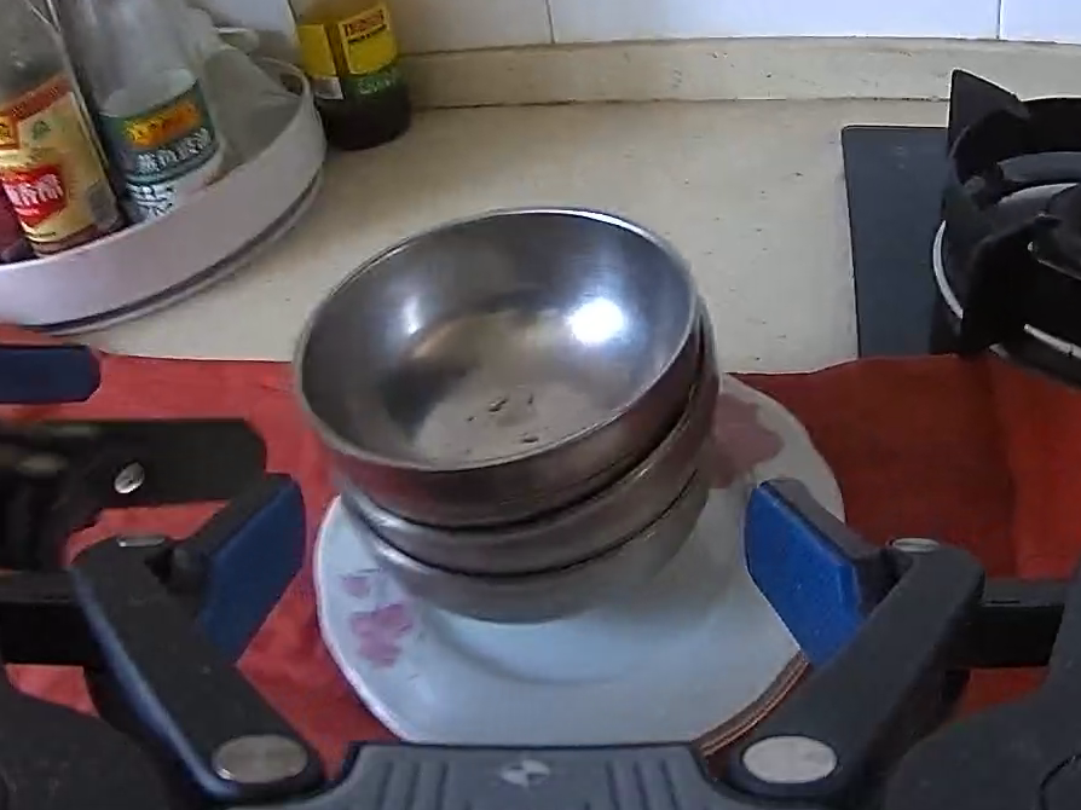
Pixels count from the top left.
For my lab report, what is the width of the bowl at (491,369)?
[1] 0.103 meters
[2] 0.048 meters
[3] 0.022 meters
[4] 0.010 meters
[1]
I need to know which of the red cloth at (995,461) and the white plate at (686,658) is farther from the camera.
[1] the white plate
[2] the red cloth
[2]
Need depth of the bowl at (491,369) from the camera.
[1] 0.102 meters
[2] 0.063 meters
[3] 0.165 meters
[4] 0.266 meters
[4]
